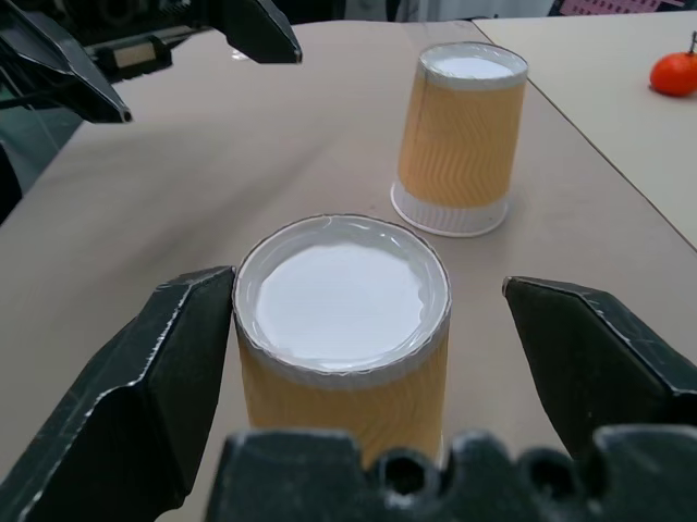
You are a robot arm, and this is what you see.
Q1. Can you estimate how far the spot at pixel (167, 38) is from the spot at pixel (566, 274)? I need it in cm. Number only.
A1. 22.8

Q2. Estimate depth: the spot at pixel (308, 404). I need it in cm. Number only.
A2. 8.8

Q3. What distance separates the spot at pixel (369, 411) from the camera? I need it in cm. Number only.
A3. 9.0

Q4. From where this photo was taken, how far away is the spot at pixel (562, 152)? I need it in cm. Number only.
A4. 31.4

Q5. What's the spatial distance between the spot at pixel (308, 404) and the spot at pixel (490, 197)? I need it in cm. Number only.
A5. 18.1

